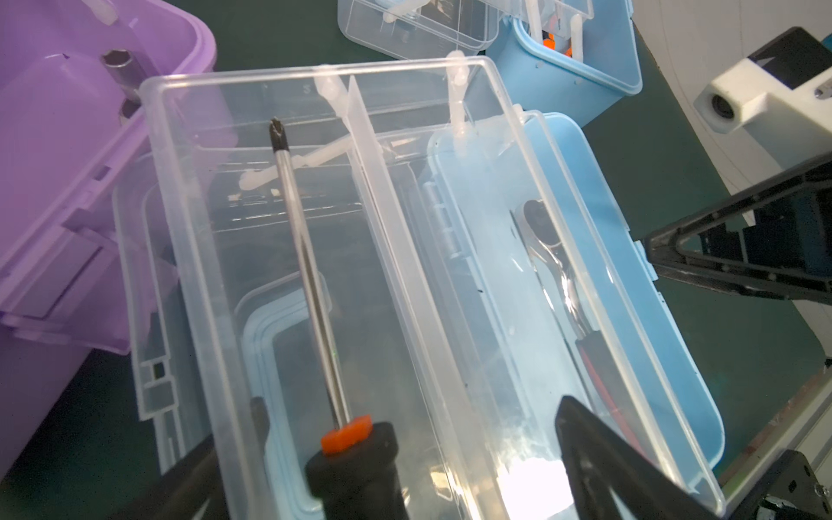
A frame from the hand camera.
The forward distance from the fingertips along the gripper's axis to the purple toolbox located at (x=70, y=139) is 14.1 centimetres.
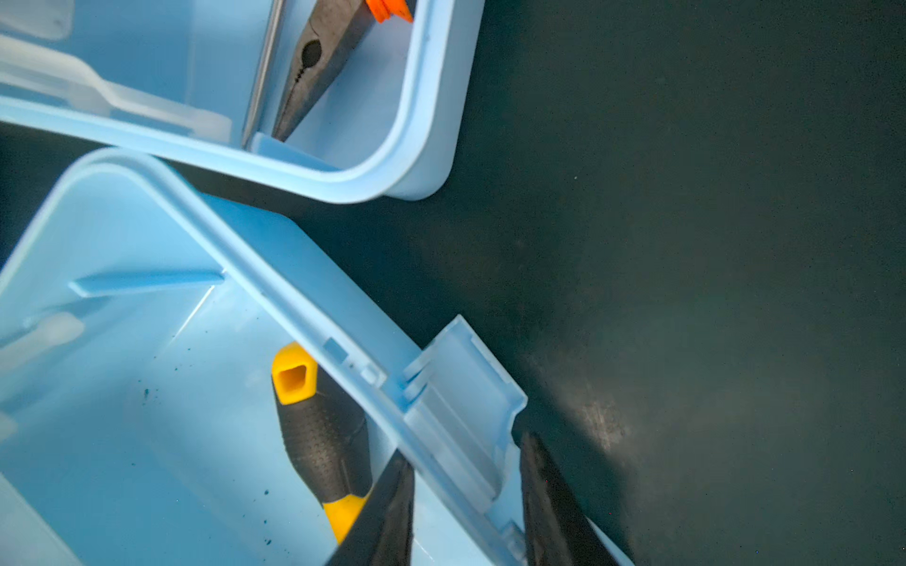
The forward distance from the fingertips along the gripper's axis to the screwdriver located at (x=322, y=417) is 3.2 centimetres.
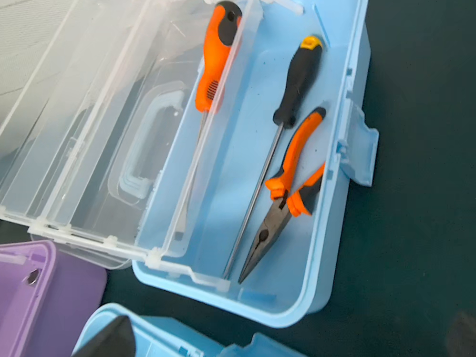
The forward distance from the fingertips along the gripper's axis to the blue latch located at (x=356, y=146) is 18.0 centimetres.
